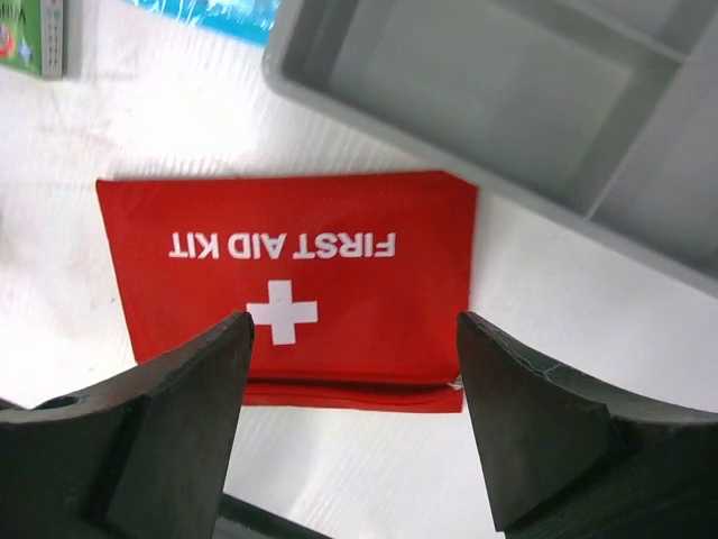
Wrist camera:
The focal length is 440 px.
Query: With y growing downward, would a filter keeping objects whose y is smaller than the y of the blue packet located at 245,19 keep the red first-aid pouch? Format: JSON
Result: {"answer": "no"}
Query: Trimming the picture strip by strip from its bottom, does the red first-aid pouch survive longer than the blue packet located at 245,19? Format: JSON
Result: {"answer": "no"}
